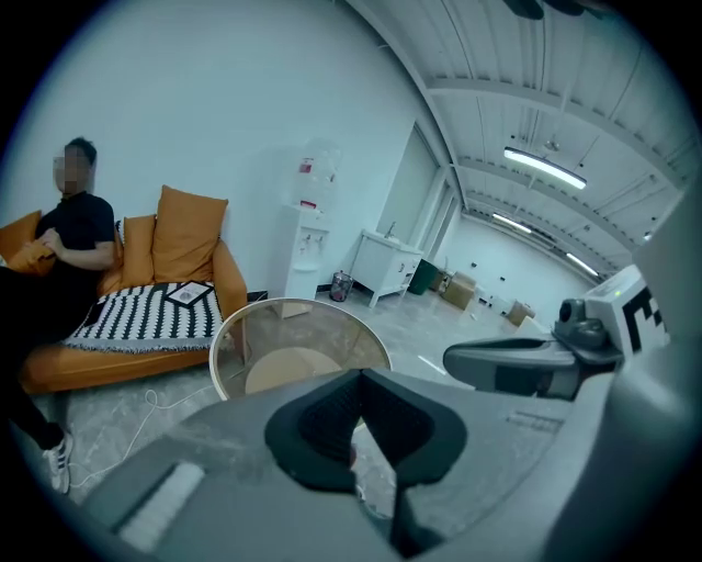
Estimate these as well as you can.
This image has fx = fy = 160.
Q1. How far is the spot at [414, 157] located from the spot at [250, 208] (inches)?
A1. ~90.0in

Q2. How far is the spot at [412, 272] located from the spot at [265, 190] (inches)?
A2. ~79.5in

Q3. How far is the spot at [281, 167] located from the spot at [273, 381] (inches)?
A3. ~48.9in

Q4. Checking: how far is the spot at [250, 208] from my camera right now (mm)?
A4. ~928mm

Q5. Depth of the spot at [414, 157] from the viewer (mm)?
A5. ~1979mm

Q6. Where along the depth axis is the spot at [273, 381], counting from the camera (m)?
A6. ~0.572m

